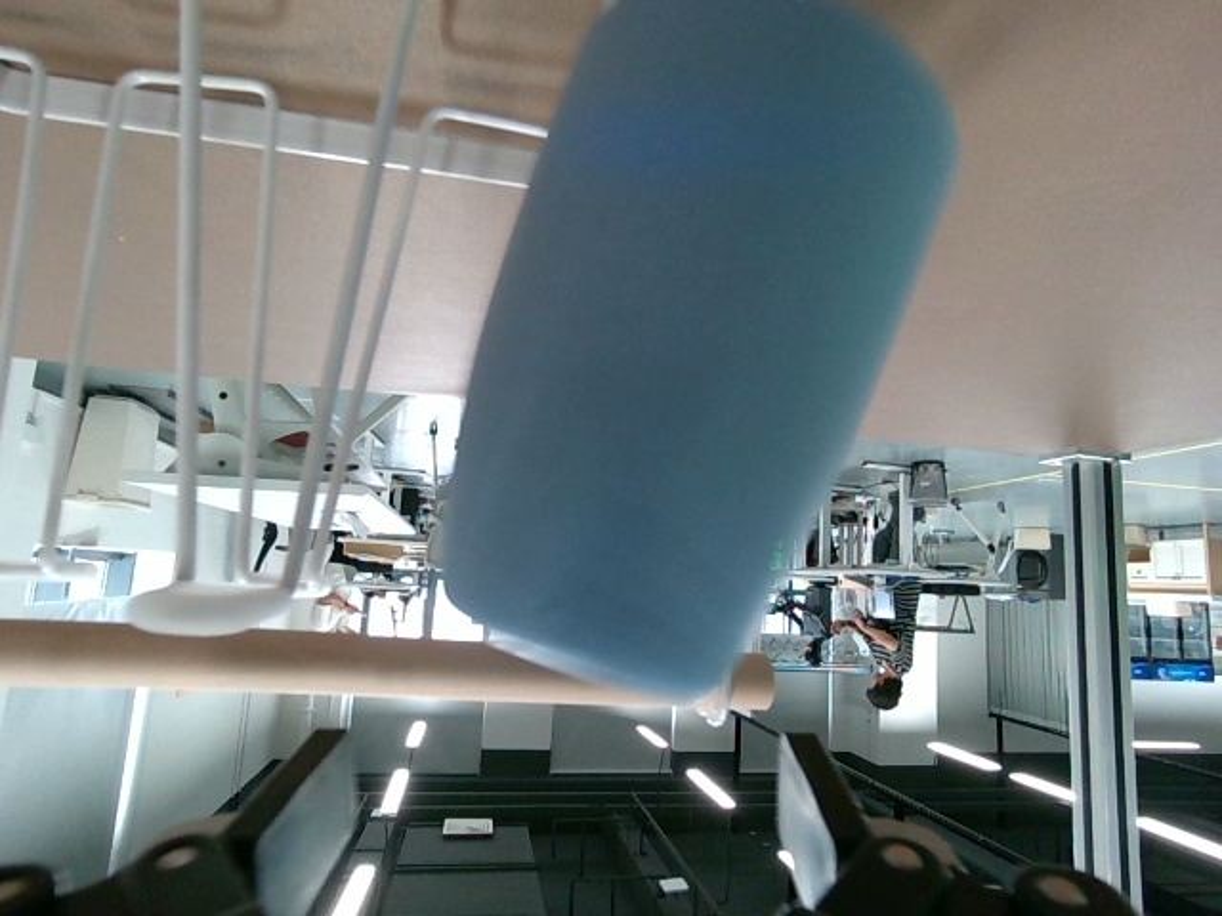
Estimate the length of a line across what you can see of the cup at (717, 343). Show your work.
Physical size ≈ 7.9 cm
Edges: (503, 264), (868, 400)
Size in pixels = √((868 − 503)² + (400 − 264)²) = 390 px
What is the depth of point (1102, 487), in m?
0.734
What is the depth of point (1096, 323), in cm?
37.4
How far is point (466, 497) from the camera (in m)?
0.148
